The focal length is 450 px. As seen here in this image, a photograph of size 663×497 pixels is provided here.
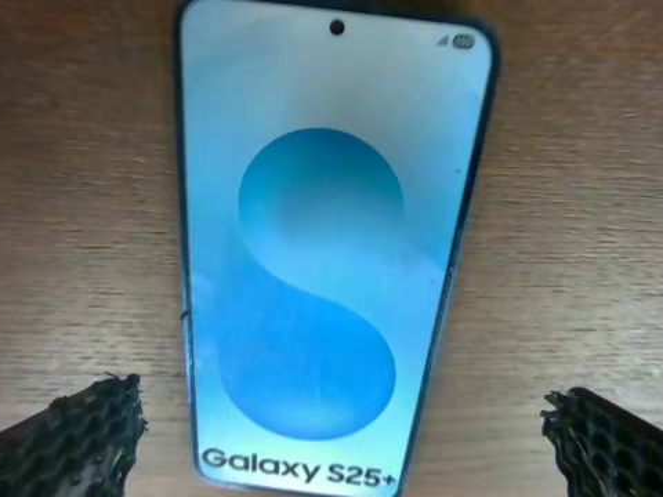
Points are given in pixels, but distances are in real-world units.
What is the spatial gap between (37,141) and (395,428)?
137 mm

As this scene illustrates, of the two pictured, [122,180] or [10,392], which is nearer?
[122,180]

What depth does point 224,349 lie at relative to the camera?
0.459ft

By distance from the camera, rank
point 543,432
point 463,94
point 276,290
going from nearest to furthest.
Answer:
1. point 463,94
2. point 276,290
3. point 543,432

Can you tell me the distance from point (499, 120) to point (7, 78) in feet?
0.42

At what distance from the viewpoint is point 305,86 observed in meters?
0.11

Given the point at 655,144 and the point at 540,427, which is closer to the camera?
the point at 655,144

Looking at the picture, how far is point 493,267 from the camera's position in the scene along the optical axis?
0.432 feet

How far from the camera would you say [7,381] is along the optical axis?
0.16 m

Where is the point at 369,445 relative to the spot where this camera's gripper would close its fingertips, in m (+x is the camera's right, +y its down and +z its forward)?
(0.009, 0.033, 0.056)

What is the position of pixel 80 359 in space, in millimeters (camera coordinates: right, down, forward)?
(-85, 38, 156)

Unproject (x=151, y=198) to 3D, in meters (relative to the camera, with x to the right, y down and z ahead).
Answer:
(-0.052, -0.014, 0.131)

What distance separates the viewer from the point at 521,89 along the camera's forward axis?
11.2 cm

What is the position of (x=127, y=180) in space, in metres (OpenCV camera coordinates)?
(-0.058, -0.019, 0.130)

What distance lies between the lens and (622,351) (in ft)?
0.46

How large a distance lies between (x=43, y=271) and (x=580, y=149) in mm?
163

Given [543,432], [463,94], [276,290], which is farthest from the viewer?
[543,432]

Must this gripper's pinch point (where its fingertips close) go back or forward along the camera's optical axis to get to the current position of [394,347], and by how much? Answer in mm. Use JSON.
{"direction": "forward", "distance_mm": 40}

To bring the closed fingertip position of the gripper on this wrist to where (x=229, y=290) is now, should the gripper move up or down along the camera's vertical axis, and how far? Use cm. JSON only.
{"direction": "up", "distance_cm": 2.2}

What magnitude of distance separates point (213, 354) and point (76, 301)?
4.8 centimetres

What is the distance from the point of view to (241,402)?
147 millimetres

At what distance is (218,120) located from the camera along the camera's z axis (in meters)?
0.11

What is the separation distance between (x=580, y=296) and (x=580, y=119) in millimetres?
53

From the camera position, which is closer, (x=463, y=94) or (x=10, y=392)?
(x=463, y=94)

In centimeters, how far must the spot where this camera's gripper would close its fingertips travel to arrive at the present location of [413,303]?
4.3

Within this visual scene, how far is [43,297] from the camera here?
0.484ft

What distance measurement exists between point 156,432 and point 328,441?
0.215ft
